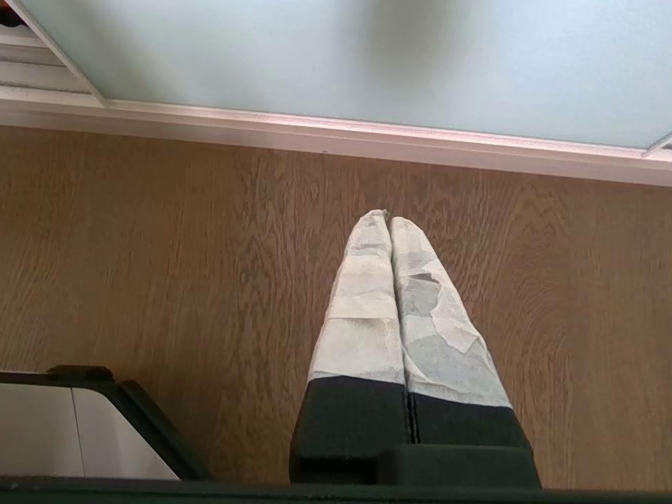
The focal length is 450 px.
Input: Checking: how far is the door near column 383, row 56 from my camera right now (cm)?
Output: 50.6 centimeters
Input: Give me the direct distance from the surface at column 200, row 439 to the door near column 383, row 56. [cm]
Output: 56.0 centimeters
Input: Tell me the distance from the viewpoint to the surface at column 656, row 360. [cm]
Output: 67.4 centimeters
Input: Estimate how far from the lens the surface at column 200, row 439 is. [cm]
Output: 63.8 centimeters
Input: Give me the depth of the surface at column 428, row 157. [cm]
Output: 71.1 centimeters
Input: Judging by depth only, is the surface at column 497, row 44 nearer to the viewer than the surface at column 297, row 223? (yes/no)
Output: yes
Input: How far are the surface at column 656, row 360 and the surface at column 631, row 204 from each other (cm)?
Output: 24.7 centimeters
Input: Tell me the distance from the viewpoint to the surface at column 229, row 291. [cm]
Output: 68.1 centimeters
